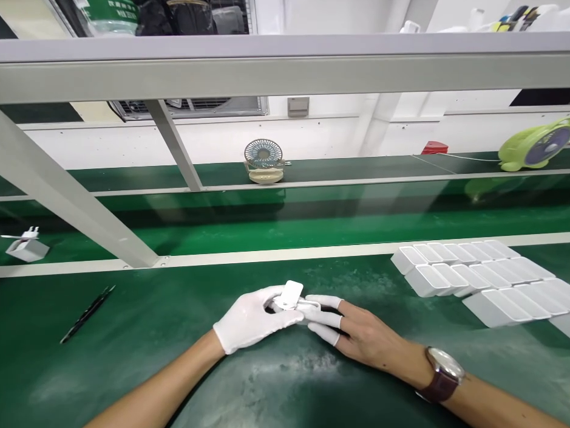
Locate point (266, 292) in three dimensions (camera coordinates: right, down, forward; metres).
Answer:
(-0.030, 0.170, 0.310)

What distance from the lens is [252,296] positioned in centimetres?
29.8

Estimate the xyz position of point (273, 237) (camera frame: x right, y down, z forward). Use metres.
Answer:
(-0.033, 0.090, 0.541)

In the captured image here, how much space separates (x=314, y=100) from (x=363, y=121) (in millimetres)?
588

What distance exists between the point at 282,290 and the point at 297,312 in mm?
52

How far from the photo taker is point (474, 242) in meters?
0.44

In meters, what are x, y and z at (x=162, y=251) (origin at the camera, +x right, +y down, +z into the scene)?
(-0.317, 0.128, 0.483)

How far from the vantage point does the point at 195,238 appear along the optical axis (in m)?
0.53

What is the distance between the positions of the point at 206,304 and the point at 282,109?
221.8 centimetres

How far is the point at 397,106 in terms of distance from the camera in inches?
63.06

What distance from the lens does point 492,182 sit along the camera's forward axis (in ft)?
3.39

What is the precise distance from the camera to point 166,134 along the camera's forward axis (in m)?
0.59

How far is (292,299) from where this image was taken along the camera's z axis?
11.76 inches

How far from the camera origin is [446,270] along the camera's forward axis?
0.37 m

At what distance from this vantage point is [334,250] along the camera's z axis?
0.44 meters
